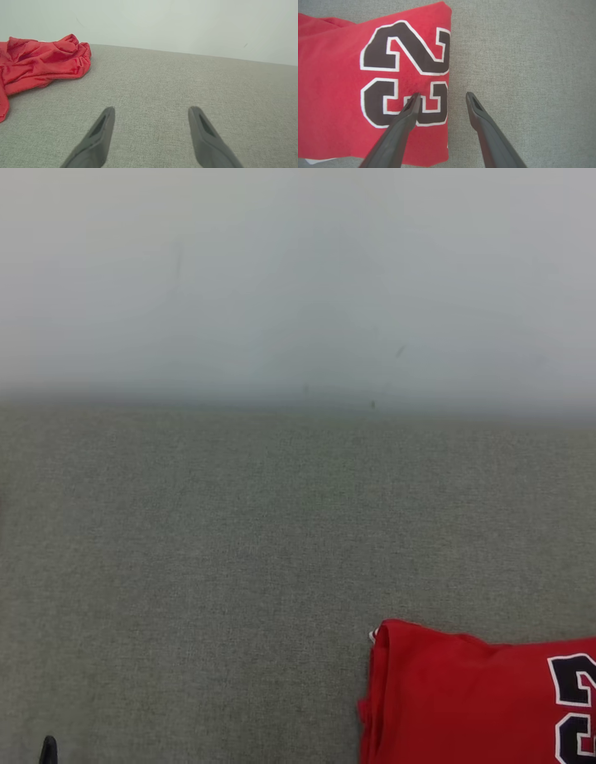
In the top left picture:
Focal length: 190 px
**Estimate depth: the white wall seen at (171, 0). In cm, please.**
61.9 cm

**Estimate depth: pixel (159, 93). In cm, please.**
30.6 cm

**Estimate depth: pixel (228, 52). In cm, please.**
67.6 cm

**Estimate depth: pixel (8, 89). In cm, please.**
28.3 cm

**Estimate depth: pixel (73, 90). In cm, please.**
30.6 cm

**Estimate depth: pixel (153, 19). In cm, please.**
64.9 cm

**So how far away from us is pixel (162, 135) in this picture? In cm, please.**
23.3 cm

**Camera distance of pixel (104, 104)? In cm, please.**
27.9 cm

